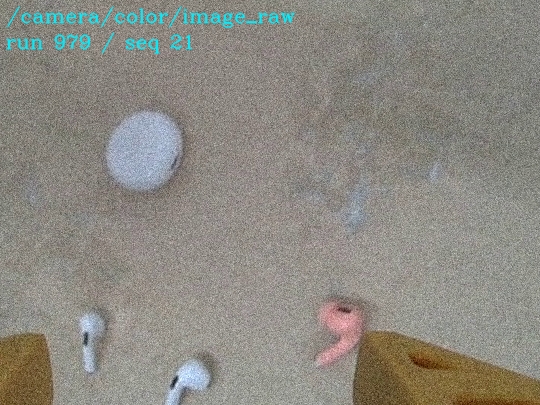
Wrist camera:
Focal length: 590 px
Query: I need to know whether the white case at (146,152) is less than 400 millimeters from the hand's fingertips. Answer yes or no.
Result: Yes.
